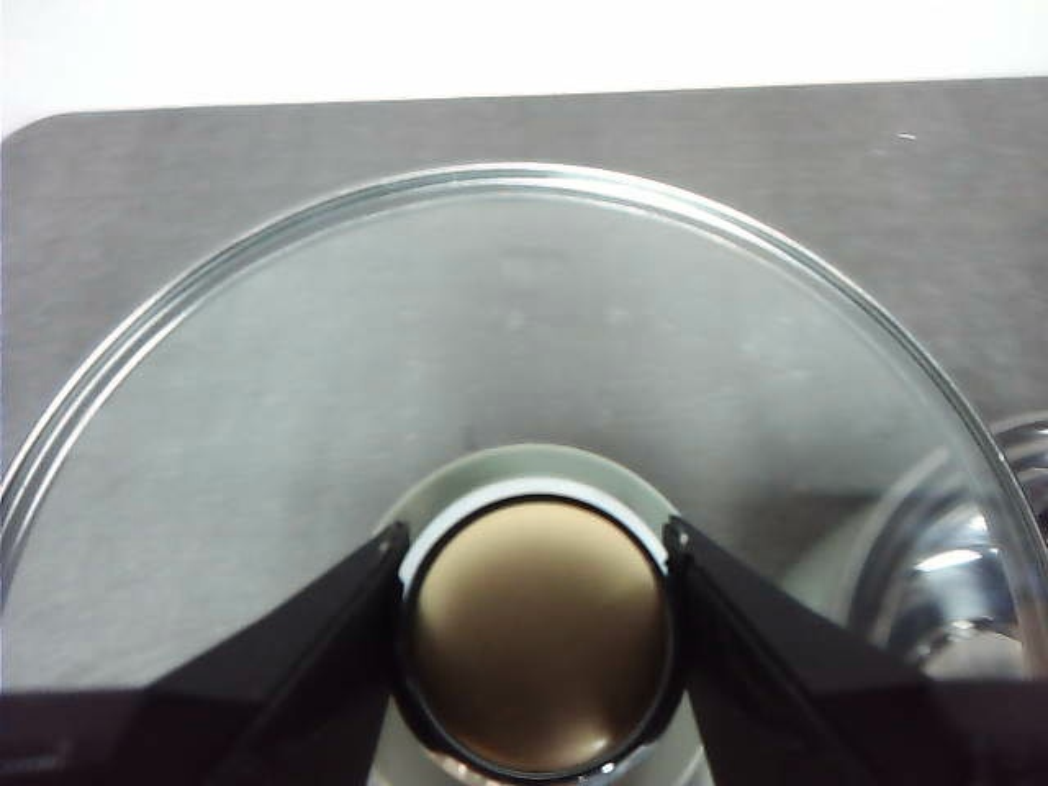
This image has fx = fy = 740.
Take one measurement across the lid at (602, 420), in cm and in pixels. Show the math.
Real span: about 20.5 cm
Opposite edges: (34, 429), (971, 415)
Span in the image = sqrt((971 - 34)^2 + (429 - 415)^2) = 937 px
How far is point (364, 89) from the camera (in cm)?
56.4
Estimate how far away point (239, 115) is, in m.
0.573
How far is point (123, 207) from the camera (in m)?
0.528
